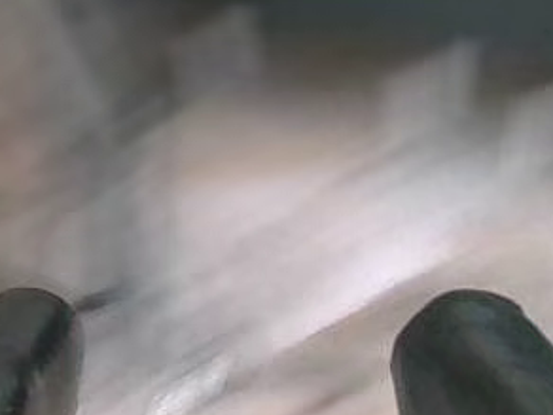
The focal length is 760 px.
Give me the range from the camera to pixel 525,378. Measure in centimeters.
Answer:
8.2
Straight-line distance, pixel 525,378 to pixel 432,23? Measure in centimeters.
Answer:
98.5
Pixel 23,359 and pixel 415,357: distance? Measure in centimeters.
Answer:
5.1
